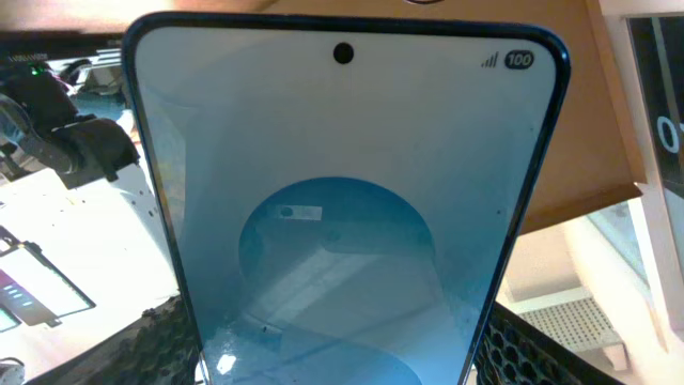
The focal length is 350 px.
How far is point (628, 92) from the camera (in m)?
0.752
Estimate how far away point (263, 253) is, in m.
0.076
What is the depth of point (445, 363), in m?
0.093
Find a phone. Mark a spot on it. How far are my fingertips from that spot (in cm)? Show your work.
Where the fingertips would meet: pixel (339, 316), depth ≈ 9.5 cm
Phone: pixel (345, 133), depth ≈ 6.3 cm
Ahead = object depth - fingertip depth = 6.3 - 9.5 = -3.2 cm
Right of the fingertips ≈ 0.2 cm
Down from the fingertips ≈ -4.5 cm
Distance = √(ahead² + right² + down²) = √((-3.2)² + 0.2² + (-4.5)²) = 5.5 cm
